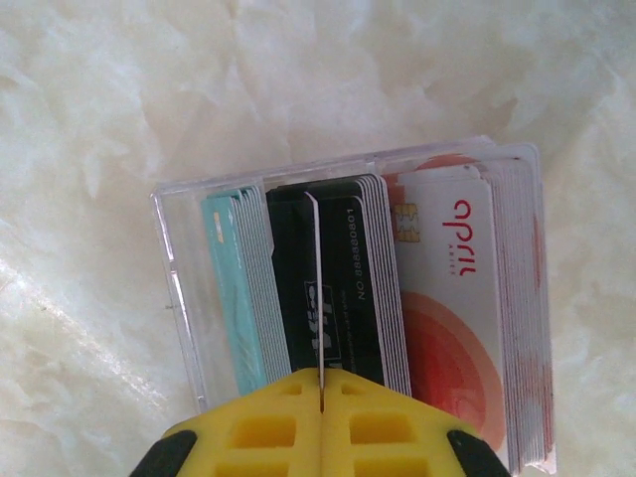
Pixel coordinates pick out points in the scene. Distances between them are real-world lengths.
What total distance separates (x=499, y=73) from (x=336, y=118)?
0.07 m

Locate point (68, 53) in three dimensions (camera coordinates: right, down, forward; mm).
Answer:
(-100, -76, 155)

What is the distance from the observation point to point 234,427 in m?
0.07

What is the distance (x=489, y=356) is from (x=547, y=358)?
0.057 feet

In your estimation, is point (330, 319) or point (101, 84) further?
point (101, 84)

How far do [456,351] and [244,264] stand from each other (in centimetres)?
6.5

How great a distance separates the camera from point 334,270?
0.12 m

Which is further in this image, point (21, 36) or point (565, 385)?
point (565, 385)

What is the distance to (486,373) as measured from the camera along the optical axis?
0.334 feet

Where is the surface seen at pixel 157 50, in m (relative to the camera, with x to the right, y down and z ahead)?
(-0.065, -0.078, 0.157)

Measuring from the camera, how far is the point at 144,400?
0.18 m

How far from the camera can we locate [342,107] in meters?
0.17

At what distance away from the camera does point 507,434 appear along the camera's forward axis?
0.334 feet

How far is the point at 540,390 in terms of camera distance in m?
0.10

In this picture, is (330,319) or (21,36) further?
(21,36)

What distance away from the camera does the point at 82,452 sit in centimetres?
18.0
